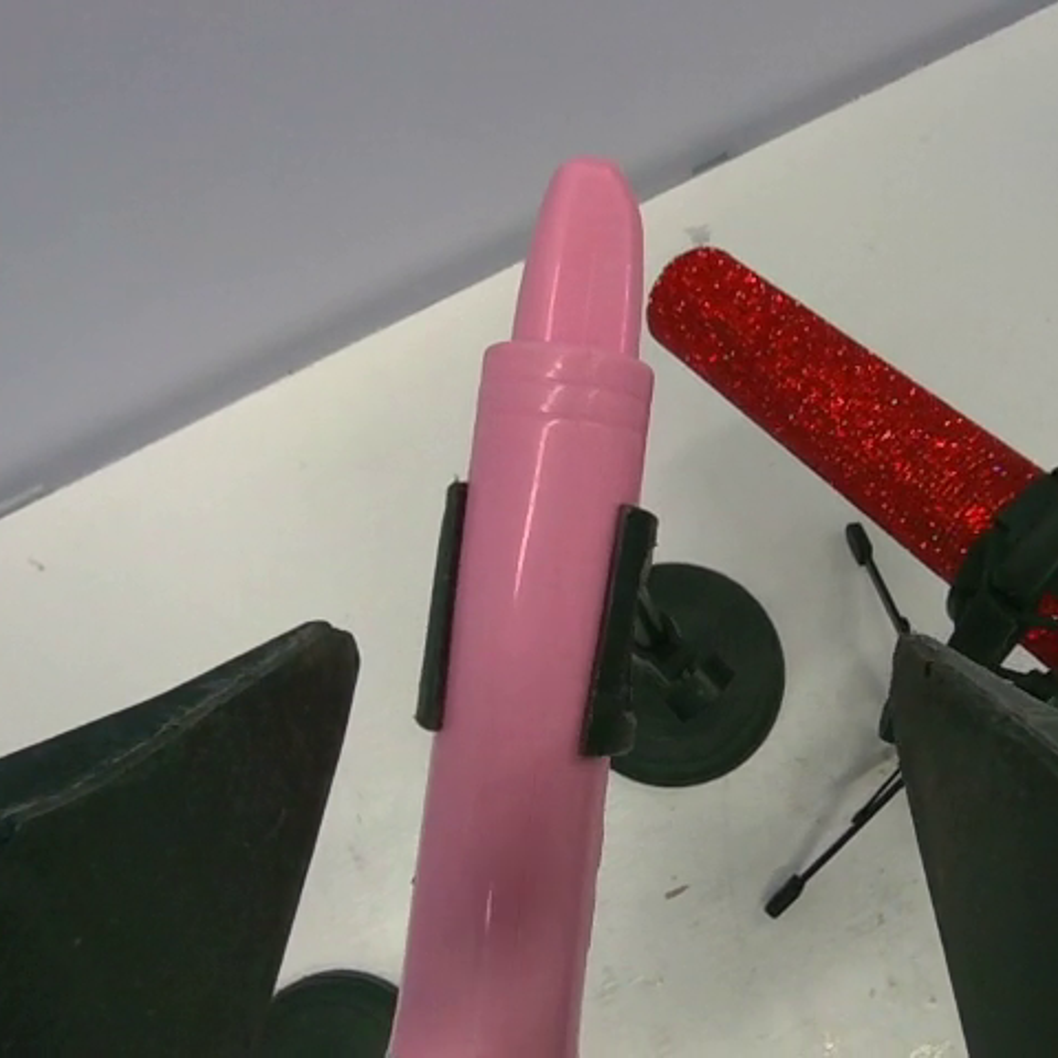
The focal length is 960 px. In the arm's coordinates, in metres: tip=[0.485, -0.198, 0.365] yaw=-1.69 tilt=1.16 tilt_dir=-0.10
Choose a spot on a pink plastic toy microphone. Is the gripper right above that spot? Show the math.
Pink plastic toy microphone: pixel (532, 530)
Going straight down, the gripper lands at: (624, 666)
Offset right in the image ≈ -0.016 m
Offset up in the image ≈ 0.021 m
Image right, in the arm's axes = (cos(yaw), sin(yaw)) = (cos(-1.69), sin(-1.69)) = (-0.119, -0.993)
Image up, in the arm's axes = (-sin(yaw), cos(yaw)) = (0.993, -0.119)
Move = offset right × image right + offset up × image up = -0.016 × (-0.119, -0.993) + 0.021 × (0.993, -0.119) = (0.023, 0.013) m
New position = tip + move = (0.485, -0.198) + (0.023, 0.013) = (0.508, -0.185) m
Length of the move = √(0.023² + 0.013²) = 0.026 m
Lined up (within 0.02 m)? 0.026 ≥ 0.02, so no
